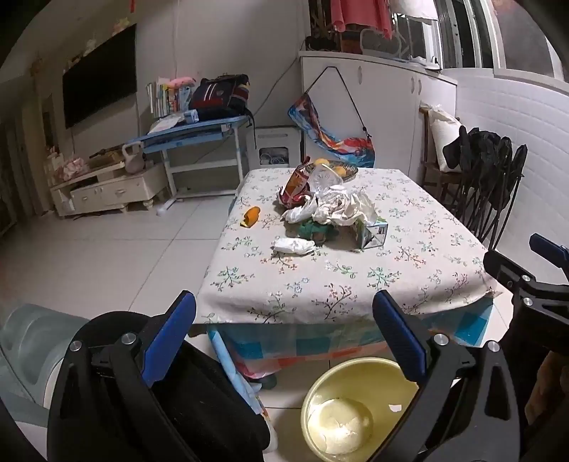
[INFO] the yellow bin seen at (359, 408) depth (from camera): 40cm.
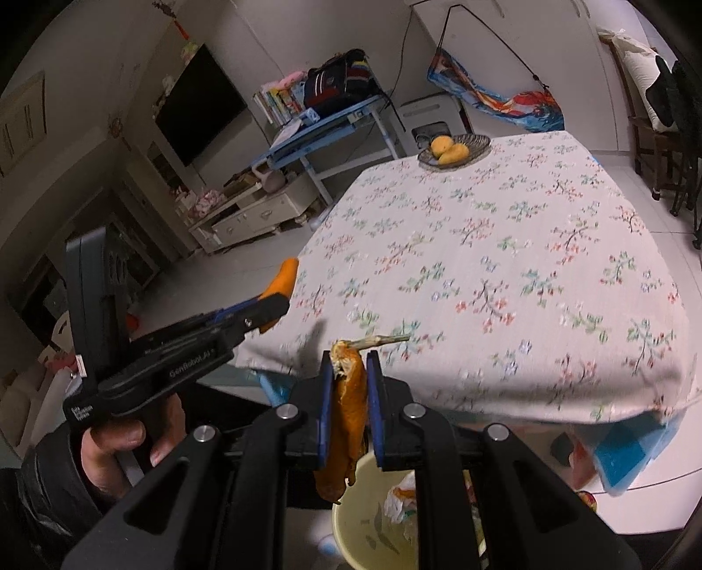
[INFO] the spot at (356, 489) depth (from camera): 31cm.
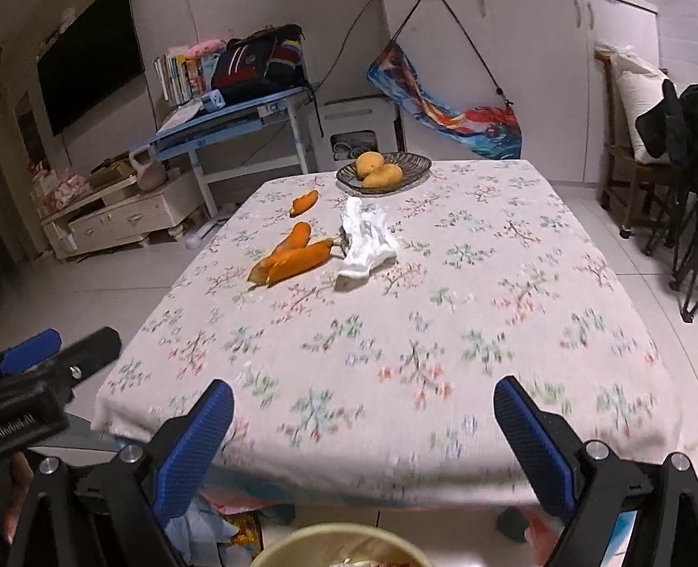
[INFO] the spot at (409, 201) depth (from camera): 44cm.
